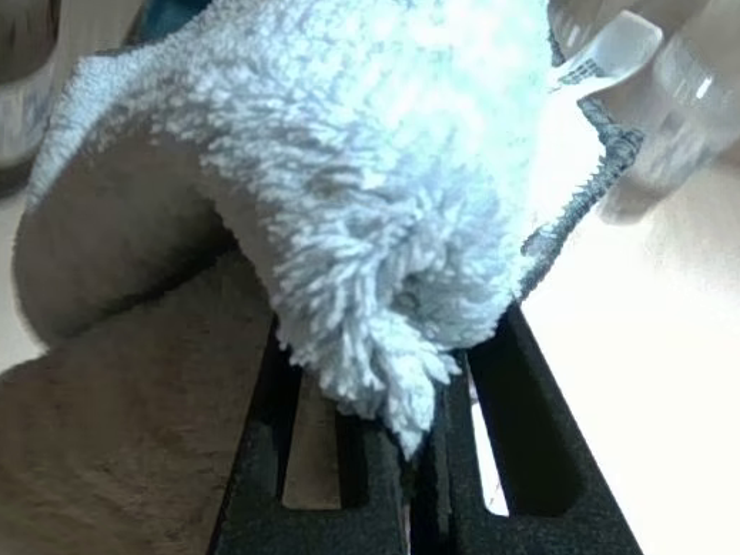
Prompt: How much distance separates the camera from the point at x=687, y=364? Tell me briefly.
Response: Roughly 53.6 cm from the viewpoint.

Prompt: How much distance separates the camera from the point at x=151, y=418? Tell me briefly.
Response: Roughly 14.7 cm from the viewpoint.

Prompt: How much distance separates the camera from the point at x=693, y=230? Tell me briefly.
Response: Roughly 58.6 cm from the viewpoint.

